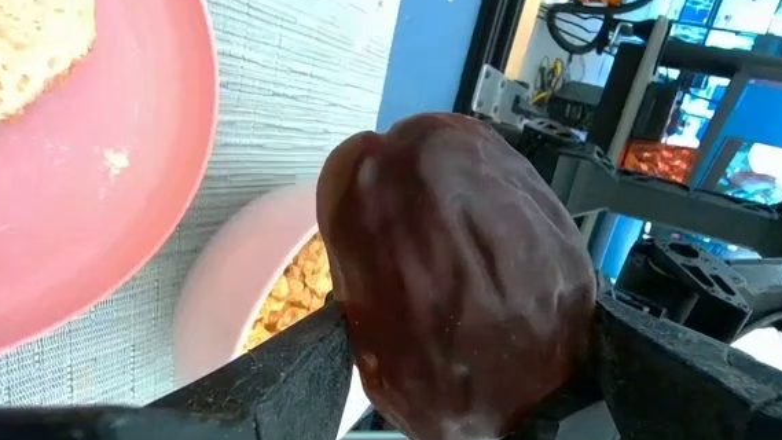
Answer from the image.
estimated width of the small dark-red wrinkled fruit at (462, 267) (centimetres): 5.7
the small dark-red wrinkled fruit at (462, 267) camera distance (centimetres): 8.9
